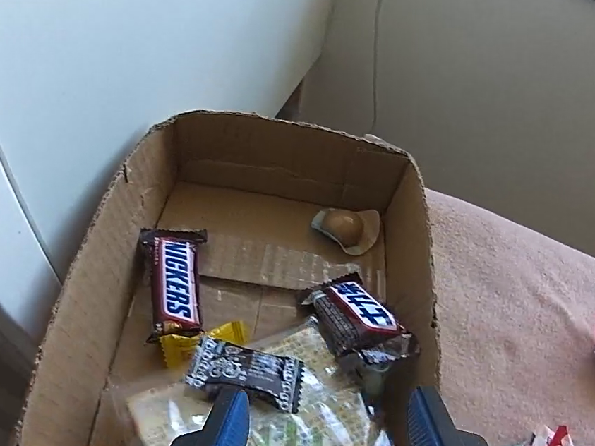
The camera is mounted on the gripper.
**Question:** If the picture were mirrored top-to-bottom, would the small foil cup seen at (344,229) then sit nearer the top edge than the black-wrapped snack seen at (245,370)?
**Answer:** no

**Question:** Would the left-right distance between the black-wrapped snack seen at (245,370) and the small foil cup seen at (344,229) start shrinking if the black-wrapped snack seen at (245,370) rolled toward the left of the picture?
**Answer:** no

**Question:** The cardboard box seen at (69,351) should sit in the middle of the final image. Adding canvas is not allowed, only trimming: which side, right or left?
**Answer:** right

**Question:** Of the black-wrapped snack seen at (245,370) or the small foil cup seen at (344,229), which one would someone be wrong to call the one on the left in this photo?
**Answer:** the small foil cup

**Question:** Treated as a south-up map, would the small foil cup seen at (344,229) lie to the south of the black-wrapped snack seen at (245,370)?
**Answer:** yes

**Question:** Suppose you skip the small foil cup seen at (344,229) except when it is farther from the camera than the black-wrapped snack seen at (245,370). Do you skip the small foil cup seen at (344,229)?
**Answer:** no

